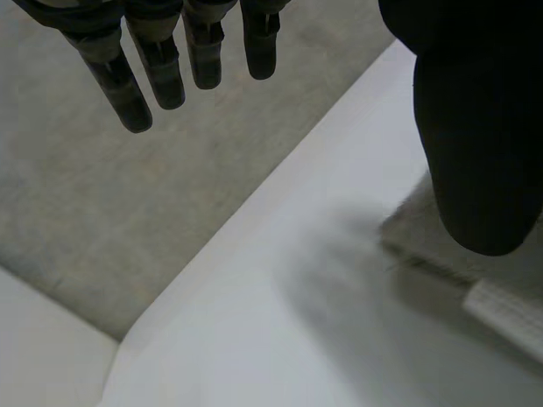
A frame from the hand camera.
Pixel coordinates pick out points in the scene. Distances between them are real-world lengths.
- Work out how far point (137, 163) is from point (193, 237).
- ~150 mm.
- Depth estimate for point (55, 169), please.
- ~517 mm.
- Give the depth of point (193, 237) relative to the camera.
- ~581 mm.
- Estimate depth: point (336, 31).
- ~562 mm.
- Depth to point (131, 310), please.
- ~583 mm.
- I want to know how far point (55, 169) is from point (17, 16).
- ~212 mm.
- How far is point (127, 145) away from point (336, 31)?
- ~384 mm.
